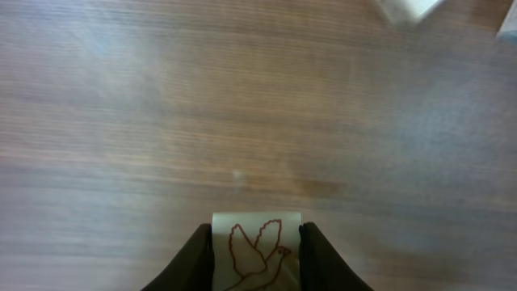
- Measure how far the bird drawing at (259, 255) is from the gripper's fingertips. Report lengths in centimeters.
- Around 1cm
